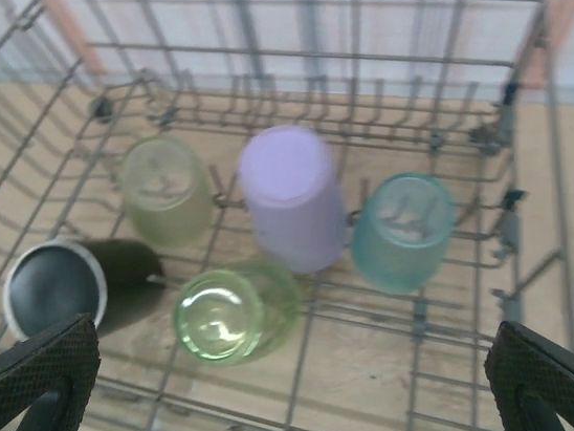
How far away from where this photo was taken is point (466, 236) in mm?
400

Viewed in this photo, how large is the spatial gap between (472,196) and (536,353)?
379 millimetres

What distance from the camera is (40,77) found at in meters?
0.65

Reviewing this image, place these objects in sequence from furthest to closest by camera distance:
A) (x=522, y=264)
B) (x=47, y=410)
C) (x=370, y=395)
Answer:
(x=522, y=264) → (x=370, y=395) → (x=47, y=410)

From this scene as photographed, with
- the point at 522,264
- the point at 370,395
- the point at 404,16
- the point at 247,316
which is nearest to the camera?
the point at 247,316

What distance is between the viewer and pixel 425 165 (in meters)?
0.45

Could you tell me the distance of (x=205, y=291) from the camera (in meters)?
0.28

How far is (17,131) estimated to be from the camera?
57.7cm

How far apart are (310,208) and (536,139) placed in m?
0.33

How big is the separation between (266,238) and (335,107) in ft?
0.88

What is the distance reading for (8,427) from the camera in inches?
14.54

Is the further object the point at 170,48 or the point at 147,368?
the point at 170,48

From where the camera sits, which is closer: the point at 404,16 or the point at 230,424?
the point at 230,424

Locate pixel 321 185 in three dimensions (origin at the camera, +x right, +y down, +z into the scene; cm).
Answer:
(2.1, -1.9, 25.7)

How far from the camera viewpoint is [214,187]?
1.569ft

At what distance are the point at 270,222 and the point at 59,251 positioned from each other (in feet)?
0.52

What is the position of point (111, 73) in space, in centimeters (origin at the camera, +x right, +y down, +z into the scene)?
(-27.0, -21.8, 62.6)

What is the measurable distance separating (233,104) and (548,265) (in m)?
0.42

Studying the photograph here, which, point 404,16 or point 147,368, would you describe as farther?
point 404,16

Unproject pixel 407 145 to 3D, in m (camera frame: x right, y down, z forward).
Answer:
(0.138, -0.080, 0.466)

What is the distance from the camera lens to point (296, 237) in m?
0.29

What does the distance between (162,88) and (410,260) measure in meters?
0.45

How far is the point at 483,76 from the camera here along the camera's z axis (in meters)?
0.50
